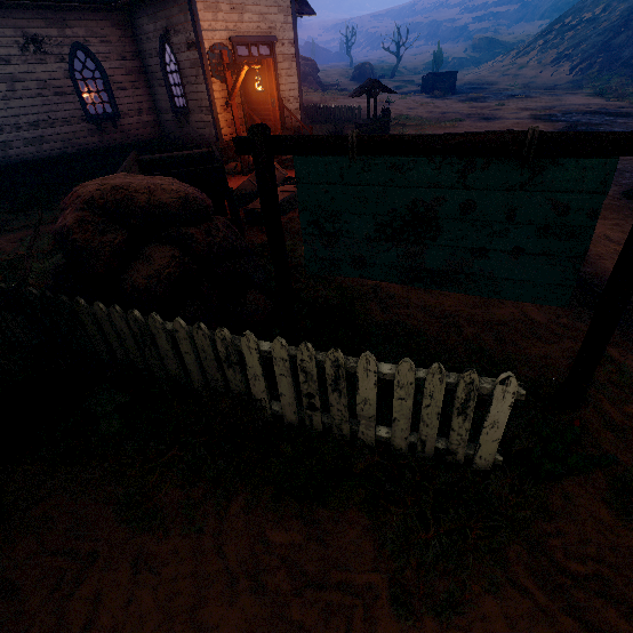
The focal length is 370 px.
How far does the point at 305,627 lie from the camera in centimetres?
216

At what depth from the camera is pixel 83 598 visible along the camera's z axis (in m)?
2.36

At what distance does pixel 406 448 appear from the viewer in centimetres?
303

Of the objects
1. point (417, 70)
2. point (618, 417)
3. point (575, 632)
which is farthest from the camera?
point (417, 70)

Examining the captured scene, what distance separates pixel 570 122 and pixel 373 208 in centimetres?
1945

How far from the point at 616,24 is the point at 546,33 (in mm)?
9260

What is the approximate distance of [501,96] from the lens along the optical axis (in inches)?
1148

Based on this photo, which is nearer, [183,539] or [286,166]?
[183,539]

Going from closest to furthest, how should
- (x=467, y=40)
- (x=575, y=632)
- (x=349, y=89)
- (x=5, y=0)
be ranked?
(x=575, y=632) < (x=5, y=0) < (x=349, y=89) < (x=467, y=40)

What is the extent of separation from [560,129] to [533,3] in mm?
79185

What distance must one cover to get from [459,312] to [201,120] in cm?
1197

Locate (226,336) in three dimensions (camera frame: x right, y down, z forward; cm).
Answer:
(-75, 17, 308)

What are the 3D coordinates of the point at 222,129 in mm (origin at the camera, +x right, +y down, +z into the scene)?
(-3171, -6276, 12593)

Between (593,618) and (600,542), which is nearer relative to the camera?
(593,618)

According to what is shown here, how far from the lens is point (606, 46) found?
113 feet

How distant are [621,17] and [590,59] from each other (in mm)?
6402

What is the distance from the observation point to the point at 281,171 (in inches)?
409

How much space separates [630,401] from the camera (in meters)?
3.32

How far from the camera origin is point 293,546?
8.37 ft

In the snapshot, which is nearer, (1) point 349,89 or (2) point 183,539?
(2) point 183,539

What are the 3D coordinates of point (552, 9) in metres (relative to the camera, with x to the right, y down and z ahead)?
(41.50, -53.79, 65.39)

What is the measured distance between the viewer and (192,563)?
8.17ft

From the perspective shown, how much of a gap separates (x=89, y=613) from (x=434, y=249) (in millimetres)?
3604
